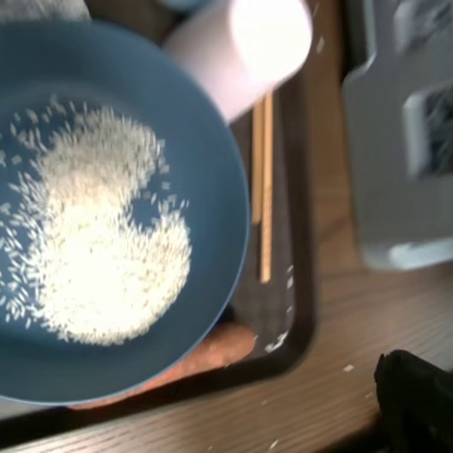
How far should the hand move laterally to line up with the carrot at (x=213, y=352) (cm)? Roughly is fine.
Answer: Right: 2 centimetres.
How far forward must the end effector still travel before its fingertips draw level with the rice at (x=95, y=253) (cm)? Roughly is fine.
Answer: 15 centimetres.
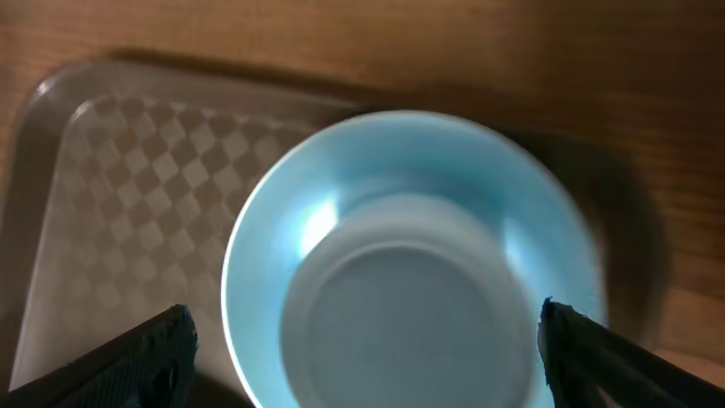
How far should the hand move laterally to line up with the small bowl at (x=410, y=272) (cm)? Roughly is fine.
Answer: Right: 2 centimetres.
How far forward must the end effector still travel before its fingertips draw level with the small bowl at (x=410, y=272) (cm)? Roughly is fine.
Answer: 6 centimetres.
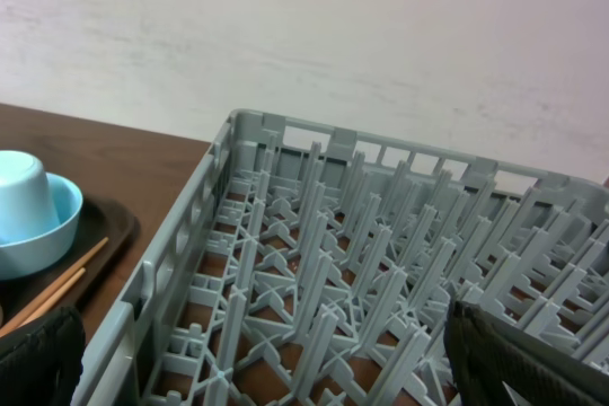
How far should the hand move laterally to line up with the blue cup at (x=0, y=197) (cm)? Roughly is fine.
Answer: Left: 19 centimetres.
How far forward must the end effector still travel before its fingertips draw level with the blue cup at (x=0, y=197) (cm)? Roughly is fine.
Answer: 17 centimetres.
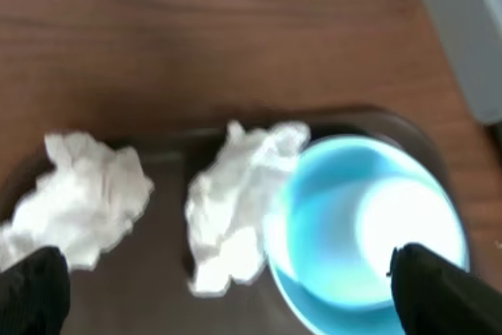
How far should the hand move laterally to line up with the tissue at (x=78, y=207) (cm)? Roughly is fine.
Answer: Left: 8 centimetres.
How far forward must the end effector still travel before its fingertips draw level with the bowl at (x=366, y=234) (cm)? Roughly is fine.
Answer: 9 centimetres.
